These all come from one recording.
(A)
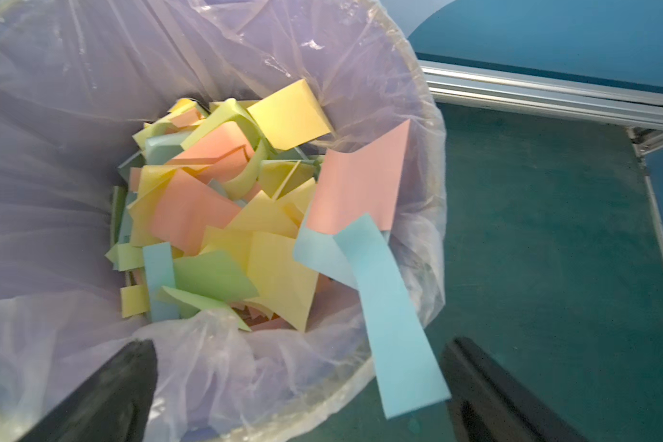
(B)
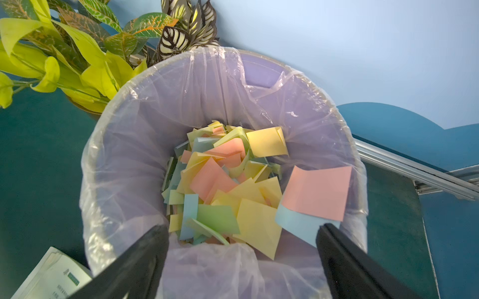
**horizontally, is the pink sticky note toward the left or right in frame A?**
left

